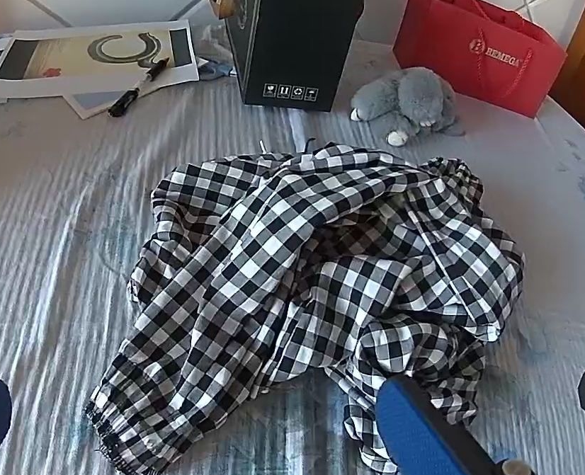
From the camera's viewpoint, the closer of the spot at (434, 131) and the spot at (81, 83) is the spot at (81, 83).
From the lens, the spot at (354, 191) is about 28.1 cm away.
The distance from the camera to the spot at (435, 1) minus the distance to the spot at (61, 456) comes out to 31.0 cm.
Taking depth into account, the spot at (256, 437) and the spot at (81, 83) are 45.7 cm apart.
